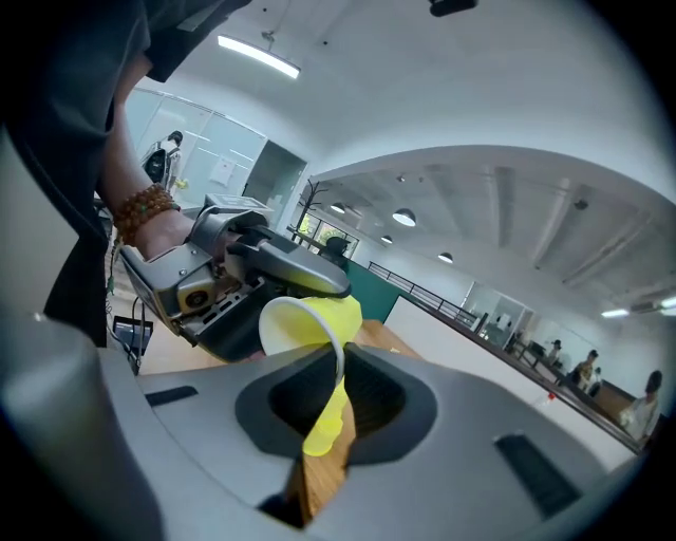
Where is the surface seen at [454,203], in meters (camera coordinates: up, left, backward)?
(1.682, -3.004, -3.489)

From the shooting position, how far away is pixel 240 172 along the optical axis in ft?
7.318

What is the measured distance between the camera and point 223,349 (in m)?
0.124

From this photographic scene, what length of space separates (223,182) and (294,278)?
3.126 meters

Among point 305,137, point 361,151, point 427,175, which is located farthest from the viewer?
point 427,175

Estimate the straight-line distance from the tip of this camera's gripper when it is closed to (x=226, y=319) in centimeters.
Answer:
10.4

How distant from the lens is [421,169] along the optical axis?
2.961m

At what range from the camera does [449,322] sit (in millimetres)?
666

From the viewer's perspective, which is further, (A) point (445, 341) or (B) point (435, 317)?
(B) point (435, 317)

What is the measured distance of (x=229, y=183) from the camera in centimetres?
220.2

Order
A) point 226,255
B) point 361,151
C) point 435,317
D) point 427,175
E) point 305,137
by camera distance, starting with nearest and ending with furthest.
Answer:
1. point 226,255
2. point 435,317
3. point 361,151
4. point 305,137
5. point 427,175

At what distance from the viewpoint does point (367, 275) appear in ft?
3.964

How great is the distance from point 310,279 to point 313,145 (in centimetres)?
347.9

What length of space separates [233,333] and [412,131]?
6.439 ft

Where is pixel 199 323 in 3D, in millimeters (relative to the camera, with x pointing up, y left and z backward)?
(-52, 131, -115)

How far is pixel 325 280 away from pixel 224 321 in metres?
0.108

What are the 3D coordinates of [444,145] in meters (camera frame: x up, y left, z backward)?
(0.944, -0.803, -0.919)

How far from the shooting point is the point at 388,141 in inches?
57.28

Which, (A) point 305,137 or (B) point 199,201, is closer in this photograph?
(B) point 199,201

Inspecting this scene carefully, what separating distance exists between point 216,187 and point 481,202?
5371mm

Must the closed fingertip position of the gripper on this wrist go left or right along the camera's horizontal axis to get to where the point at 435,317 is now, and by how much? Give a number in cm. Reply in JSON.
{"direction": "right", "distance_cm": 48.8}

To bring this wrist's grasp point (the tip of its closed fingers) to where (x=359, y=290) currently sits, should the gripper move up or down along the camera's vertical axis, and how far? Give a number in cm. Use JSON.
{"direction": "down", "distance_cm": 12.0}

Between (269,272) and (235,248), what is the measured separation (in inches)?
1.59

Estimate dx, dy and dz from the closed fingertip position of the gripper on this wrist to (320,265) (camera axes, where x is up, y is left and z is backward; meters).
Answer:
(0.055, 0.009, -0.023)

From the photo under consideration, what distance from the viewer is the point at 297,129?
7.698 ft

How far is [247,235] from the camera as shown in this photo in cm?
13.7

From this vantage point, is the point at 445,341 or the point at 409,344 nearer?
the point at 445,341
